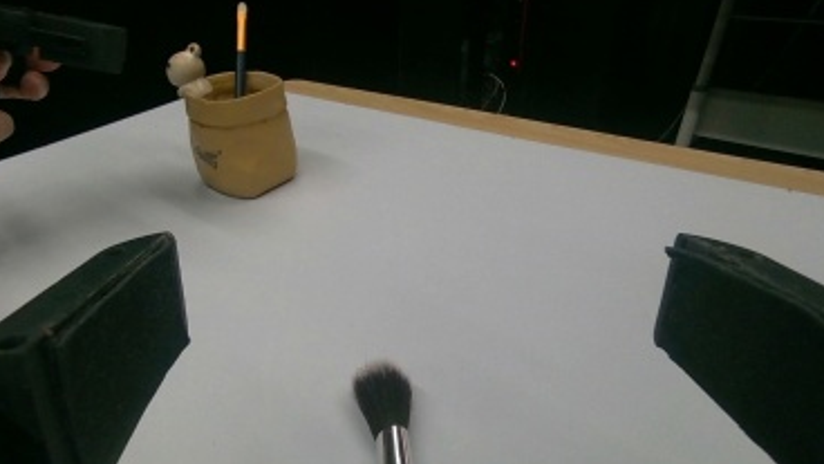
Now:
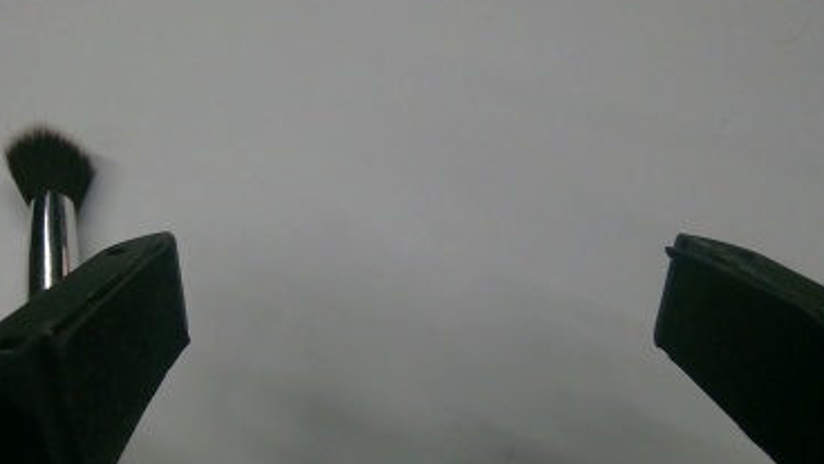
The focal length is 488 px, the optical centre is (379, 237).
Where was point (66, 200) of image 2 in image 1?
[404, 431]
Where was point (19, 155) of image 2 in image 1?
[373, 389]
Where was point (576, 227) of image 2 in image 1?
out of view
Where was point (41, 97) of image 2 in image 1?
[359, 320]
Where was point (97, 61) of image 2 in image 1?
[396, 291]
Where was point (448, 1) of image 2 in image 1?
hidden
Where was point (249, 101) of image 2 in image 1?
[528, 345]
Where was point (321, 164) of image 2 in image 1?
[608, 423]
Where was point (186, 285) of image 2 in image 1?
out of view
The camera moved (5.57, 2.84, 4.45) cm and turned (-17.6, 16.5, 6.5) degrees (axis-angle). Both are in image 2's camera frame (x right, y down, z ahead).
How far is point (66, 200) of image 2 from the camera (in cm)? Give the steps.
In image 1: (404, 431)
Lens distortion: small
With the camera's turn undone = (404, 431) rotated by (17.6, -16.5, -6.5) degrees = (276, 278)
Shift in x = 276 - 66 = 210 px
Pixels from centre = 276 - 379 = -103 px
Depth = (focal length · move right - pixels from centre · move ahead) / shift = (488 · 5.57 - (-103) · 4.45) / 210 = (2718.16 - (-458.35)) / 210 = 3176.51 / 210 = 15.1 cm
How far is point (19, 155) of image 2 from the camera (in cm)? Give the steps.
In image 1: (373, 389)
Lens distortion: small
With the camera's turn undone = (373, 389) rotated by (17.6, -16.5, -6.5) degrees = (240, 244)
Shift in x = 240 - 19 = 221 px
Pixels from centre = 240 - 379 = -139 px
Depth = (focal length · move right - pixels from centre · move ahead) / shift = (488 · 5.57 - (-139) · 4.45) / 221 = (2718.16 - (-618.55)) / 221 = 3336.71 / 221 = 15.1 cm
